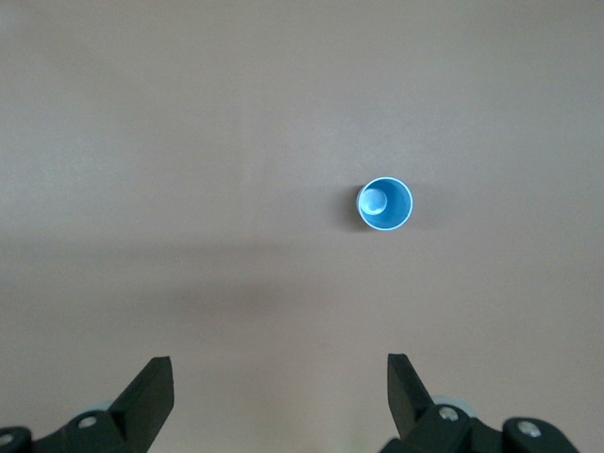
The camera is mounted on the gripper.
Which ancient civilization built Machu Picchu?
The Inca
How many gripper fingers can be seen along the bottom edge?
Two gripper fingers can be seen.
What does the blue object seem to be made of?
Probably plastic
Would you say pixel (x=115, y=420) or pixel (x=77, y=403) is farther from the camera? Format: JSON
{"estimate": "pixel (x=77, y=403)"}
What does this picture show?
A small blue cup sits on a plain greyish-beige surface, with two black gripper fingers at the bottom of the view.
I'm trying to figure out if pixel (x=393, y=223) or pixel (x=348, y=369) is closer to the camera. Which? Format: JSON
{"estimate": "pixel (x=393, y=223)"}
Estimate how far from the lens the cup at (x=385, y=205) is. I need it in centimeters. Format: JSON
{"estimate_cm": 62.5}
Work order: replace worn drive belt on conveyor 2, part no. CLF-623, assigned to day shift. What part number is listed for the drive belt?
CLF-623
